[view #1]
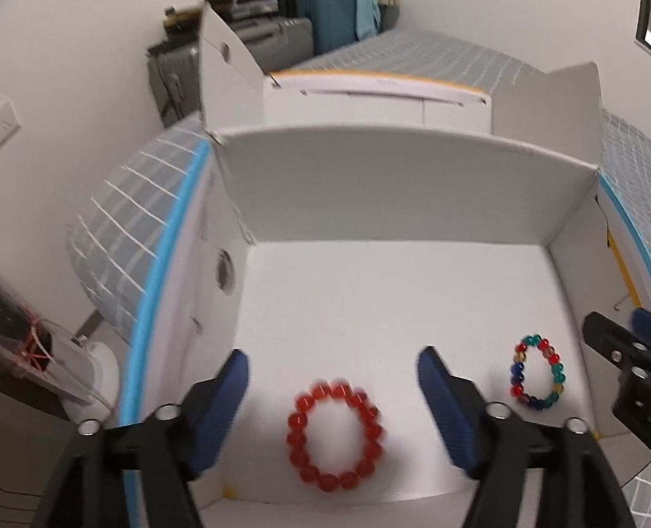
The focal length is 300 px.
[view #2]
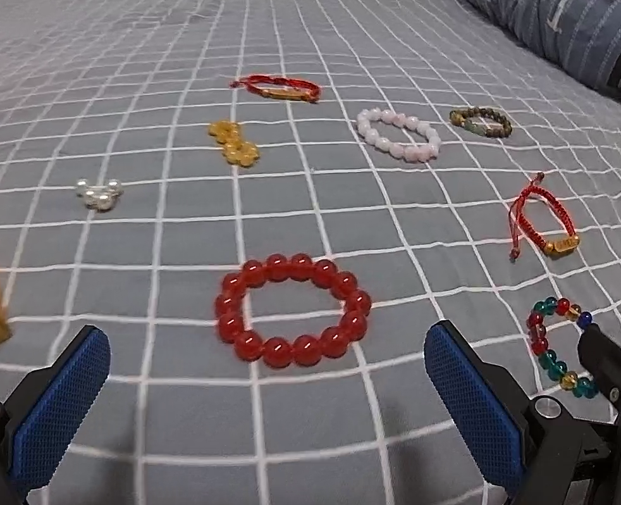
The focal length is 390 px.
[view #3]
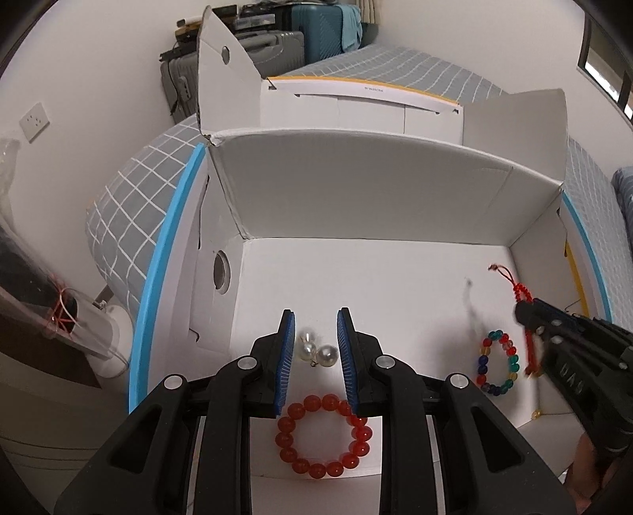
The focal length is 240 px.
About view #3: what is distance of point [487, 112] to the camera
Close to 249 millimetres.
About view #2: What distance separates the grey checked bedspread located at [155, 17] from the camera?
569 millimetres from the camera.
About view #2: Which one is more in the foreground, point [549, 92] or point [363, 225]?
Point [363, 225].
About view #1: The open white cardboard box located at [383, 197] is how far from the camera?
It's about 227 millimetres away.
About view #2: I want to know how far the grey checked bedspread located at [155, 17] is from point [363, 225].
Best guess: 607 millimetres.
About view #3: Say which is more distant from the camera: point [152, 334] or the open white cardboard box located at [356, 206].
That's the open white cardboard box located at [356, 206].
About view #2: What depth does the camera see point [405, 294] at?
About 209 millimetres.
